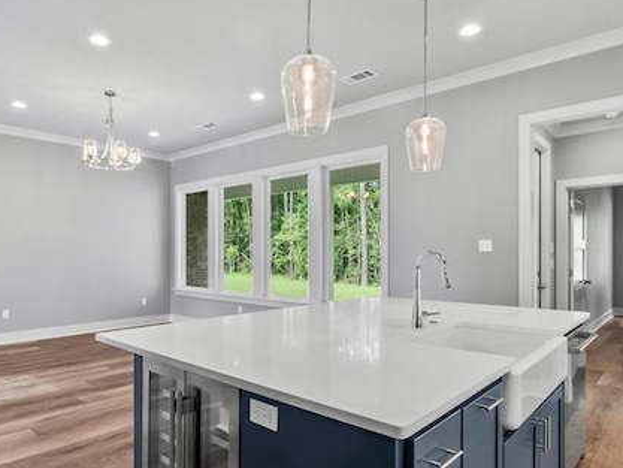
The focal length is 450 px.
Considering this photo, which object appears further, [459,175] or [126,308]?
[126,308]

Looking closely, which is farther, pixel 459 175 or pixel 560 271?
pixel 560 271

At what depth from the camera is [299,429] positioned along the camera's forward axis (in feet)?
3.81

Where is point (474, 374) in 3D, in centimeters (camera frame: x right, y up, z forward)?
(47, -41, 135)

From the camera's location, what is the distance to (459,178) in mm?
4499

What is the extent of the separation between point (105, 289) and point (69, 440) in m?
4.37

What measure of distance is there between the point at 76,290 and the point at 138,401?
18.0 ft

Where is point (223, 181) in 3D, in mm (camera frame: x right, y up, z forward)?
(-1358, 785, 6832)

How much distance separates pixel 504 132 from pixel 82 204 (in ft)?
18.4

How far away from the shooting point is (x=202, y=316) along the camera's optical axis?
702 centimetres

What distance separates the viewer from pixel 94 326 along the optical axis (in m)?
6.58

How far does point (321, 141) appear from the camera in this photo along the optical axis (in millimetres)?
5596

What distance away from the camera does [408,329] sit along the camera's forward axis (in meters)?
2.13

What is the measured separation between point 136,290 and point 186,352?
242 inches

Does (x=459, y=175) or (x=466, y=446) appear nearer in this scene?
(x=466, y=446)

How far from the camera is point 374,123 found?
5.13 m

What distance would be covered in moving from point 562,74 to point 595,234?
17.0 ft

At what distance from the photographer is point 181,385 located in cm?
149

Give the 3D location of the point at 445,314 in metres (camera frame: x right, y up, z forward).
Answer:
(0.76, -0.47, 2.67)

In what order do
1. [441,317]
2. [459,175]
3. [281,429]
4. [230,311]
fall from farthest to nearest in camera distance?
[230,311], [459,175], [441,317], [281,429]

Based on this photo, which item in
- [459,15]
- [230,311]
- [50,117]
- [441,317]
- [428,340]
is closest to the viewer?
[428,340]

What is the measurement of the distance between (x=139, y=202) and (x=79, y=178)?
1017mm

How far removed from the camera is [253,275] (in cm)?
645
